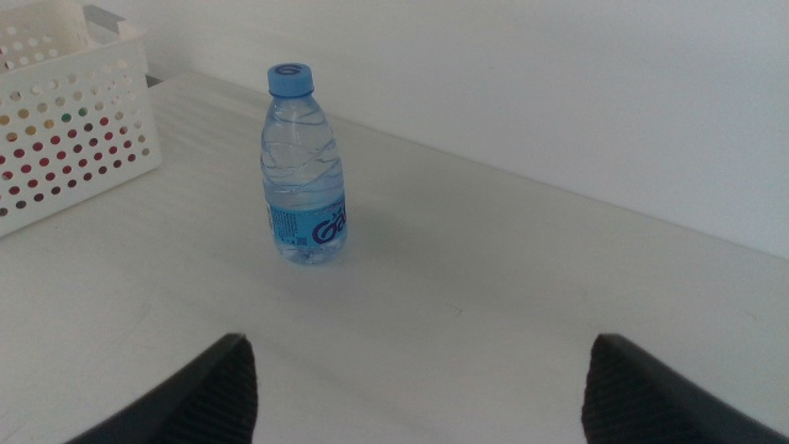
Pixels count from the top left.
> What's the physical length of the bottle?
6.5 inches
> Estimate, in the real 3D scene, the distance from the white perforated dustbin at pixel (68, 112) to the bottle at pixel (306, 173).
9.6 inches
> The bottle width?
2.4 inches
> The bottle — depth?
16.5 inches
